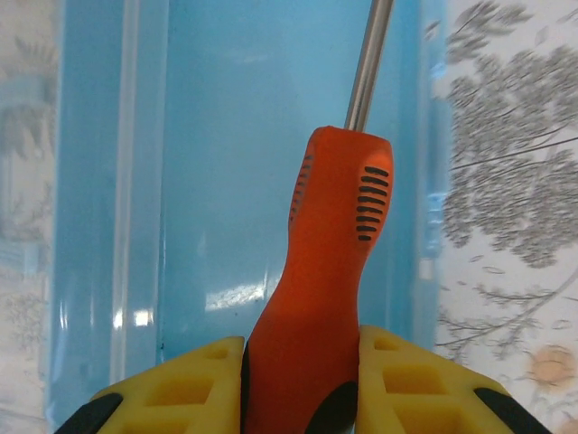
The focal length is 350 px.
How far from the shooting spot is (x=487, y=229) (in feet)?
0.58

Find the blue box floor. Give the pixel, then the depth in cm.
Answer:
(209, 181), 21.0 cm

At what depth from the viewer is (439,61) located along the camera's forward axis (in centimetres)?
18.3

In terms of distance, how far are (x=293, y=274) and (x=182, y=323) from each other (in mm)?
151

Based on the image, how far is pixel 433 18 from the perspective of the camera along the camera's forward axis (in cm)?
18.4

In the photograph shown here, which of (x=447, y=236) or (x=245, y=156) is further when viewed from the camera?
(x=245, y=156)

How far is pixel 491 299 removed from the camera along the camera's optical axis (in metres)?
0.17

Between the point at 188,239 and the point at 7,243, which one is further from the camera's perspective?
the point at 7,243

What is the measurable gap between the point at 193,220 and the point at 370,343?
15.3cm

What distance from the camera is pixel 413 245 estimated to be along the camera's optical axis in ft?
0.60

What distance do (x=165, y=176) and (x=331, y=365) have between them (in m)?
0.17

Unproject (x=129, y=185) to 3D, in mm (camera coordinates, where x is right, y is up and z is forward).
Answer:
(-102, 19, 222)

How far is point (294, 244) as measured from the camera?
87 millimetres

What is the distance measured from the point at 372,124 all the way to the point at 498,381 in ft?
0.48

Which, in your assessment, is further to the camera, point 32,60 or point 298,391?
point 32,60

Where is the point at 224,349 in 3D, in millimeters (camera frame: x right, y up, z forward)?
(-16, -31, 81)

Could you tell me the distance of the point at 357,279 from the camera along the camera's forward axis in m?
0.09

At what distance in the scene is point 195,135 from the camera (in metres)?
0.21

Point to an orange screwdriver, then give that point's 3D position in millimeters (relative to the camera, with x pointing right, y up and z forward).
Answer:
(330, 262), at (9, -11, 83)
